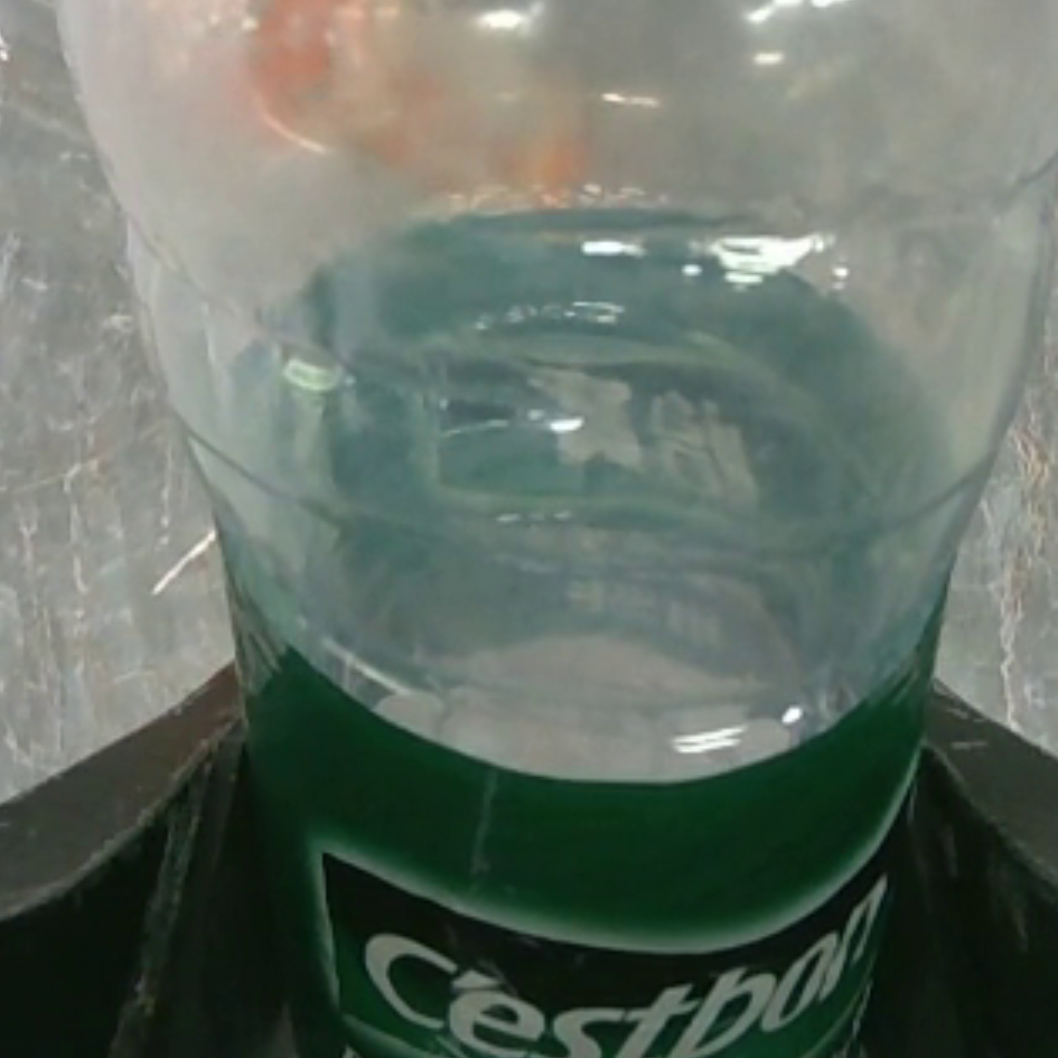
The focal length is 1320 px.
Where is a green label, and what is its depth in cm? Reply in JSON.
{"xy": [582, 995], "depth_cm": 8.3}
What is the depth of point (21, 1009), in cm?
6.2
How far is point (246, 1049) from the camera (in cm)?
10.2
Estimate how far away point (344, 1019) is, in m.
0.094
